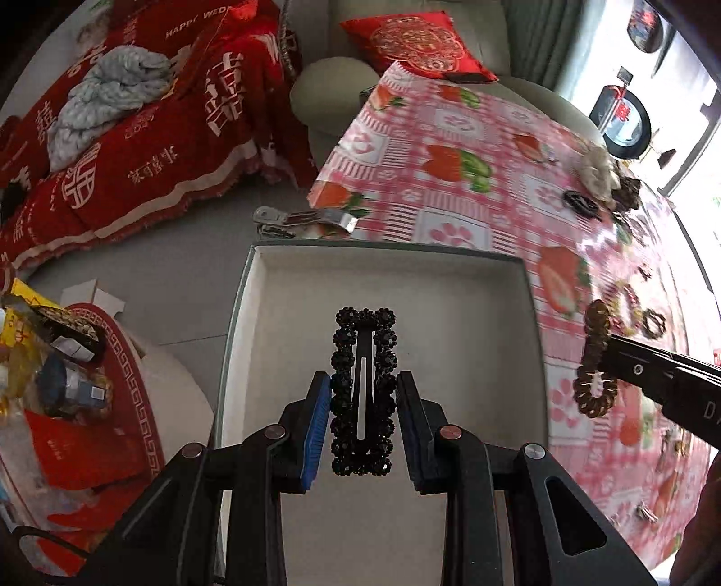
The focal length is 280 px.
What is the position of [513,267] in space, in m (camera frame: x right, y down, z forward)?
(0.120, -0.033, 0.198)

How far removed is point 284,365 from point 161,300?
89.6cm

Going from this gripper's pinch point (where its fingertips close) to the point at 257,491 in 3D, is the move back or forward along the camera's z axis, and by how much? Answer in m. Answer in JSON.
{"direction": "back", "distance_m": 0.078}

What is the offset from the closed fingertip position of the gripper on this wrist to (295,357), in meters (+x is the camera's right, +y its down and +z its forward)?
(-0.048, 0.000, 0.061)

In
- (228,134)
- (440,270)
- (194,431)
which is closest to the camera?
(440,270)

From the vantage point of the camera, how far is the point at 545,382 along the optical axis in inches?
6.27

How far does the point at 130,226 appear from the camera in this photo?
0.795 m

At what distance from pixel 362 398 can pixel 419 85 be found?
0.525m

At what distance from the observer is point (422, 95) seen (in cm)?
36.5

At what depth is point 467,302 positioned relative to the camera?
207mm

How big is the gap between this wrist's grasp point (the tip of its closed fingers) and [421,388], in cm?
6.9

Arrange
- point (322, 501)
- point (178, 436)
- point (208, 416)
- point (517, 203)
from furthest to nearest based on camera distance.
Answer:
1. point (208, 416)
2. point (178, 436)
3. point (517, 203)
4. point (322, 501)

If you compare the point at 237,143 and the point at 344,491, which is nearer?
the point at 344,491

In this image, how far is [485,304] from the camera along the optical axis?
0.207m

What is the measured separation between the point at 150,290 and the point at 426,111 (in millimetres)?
1027

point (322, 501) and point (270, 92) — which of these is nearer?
point (322, 501)

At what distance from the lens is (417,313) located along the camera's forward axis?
0.204 m

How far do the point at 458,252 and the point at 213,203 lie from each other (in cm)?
106.4

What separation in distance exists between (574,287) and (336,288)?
0.237 meters

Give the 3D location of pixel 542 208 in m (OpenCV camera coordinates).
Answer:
(0.213, -0.118, 0.266)

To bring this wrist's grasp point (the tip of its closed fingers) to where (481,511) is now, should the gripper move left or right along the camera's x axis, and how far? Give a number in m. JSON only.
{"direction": "right", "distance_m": 0.026}

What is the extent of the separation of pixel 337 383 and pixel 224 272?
857mm

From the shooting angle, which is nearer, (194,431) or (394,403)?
(394,403)

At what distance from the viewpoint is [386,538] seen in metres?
0.141

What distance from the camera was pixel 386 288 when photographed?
0.694 ft

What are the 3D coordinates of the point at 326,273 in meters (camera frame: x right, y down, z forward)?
(-0.028, -0.027, 0.213)

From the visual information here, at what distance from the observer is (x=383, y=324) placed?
129mm
